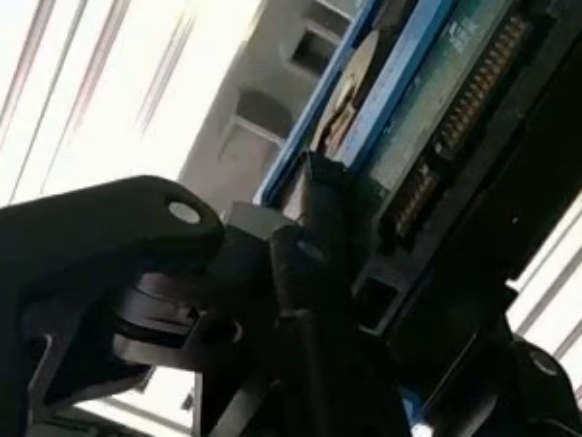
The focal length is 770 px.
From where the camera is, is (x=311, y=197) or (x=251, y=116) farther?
(x=251, y=116)

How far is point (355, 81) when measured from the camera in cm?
19.0

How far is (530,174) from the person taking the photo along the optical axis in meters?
0.117

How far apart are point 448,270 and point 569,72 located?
3.6 centimetres

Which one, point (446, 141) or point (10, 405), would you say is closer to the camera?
point (10, 405)

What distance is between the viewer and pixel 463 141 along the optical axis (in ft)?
0.396

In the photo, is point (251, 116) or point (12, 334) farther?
point (251, 116)

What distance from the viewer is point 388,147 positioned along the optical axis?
147mm

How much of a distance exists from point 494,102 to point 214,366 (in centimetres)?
5.8

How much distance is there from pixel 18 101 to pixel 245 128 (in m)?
0.158

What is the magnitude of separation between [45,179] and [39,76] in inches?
2.84

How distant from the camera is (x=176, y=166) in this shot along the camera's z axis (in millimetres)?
531

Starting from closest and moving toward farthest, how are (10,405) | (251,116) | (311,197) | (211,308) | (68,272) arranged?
(10,405) < (68,272) < (211,308) < (311,197) < (251,116)

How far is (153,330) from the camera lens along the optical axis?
0.109 metres

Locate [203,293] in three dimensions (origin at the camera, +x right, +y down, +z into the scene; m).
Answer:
(-0.013, 0.011, 0.111)

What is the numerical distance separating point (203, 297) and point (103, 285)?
0.019m

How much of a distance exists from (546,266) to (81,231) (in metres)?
0.507

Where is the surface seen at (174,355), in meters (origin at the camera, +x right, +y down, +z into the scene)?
(-0.017, 0.020, 0.110)

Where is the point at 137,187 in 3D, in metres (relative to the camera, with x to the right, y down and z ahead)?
(-0.022, -0.004, 0.112)

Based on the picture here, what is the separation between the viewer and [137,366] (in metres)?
0.108

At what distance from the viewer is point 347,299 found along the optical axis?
4.20 inches

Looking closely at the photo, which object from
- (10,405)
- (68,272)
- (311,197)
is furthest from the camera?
(311,197)

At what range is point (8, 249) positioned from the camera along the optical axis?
89mm
